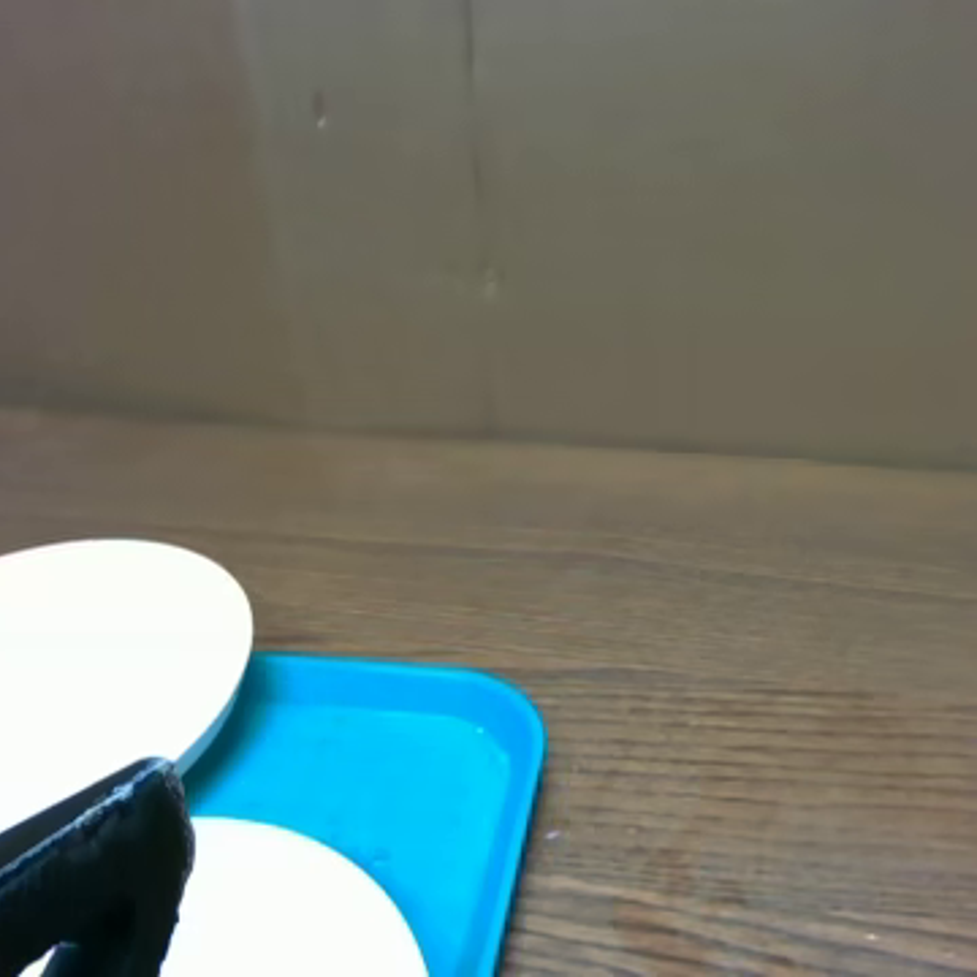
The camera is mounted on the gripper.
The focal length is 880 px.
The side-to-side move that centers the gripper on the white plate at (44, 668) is 9.7 in left.
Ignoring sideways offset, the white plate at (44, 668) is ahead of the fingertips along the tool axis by 9.4 in.
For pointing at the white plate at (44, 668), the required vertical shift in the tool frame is down.
